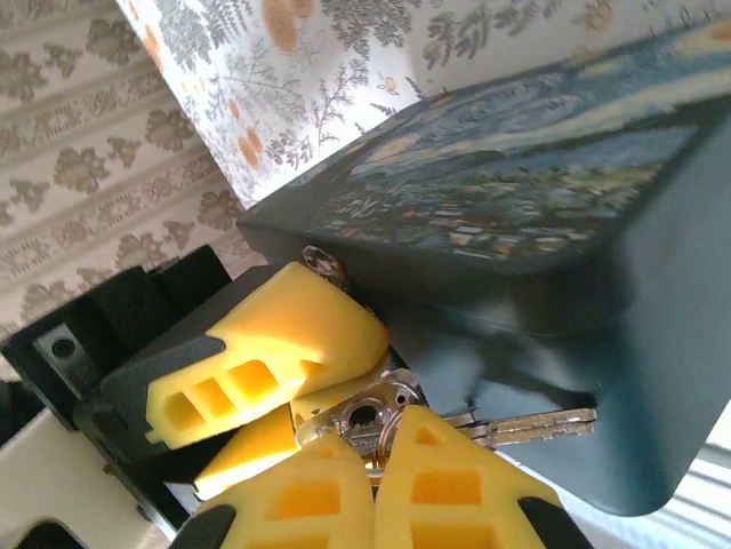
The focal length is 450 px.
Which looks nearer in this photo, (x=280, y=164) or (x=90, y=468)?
(x=90, y=468)

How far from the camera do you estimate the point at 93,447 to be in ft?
0.454

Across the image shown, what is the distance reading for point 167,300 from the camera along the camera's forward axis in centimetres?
15.3

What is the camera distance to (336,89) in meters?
0.313

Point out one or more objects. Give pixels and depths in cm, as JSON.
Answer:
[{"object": "key", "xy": [535, 427], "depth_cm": 9.2}]

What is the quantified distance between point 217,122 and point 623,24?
0.487 m

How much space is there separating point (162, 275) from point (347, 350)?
0.084 meters

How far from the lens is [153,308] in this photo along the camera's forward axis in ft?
0.486

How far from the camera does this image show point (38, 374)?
0.419 ft

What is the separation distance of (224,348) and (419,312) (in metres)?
0.046

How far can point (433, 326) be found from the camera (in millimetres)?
106

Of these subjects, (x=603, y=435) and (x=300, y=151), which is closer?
(x=603, y=435)

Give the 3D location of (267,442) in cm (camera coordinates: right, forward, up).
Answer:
(-2.7, 12.1, -4.5)

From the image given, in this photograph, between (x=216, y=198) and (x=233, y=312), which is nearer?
(x=233, y=312)

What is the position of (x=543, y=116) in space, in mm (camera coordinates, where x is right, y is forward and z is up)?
(50, 126, 45)

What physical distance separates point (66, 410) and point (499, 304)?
13.0cm

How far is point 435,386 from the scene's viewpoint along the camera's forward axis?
5.02 inches

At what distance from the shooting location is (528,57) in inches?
7.50
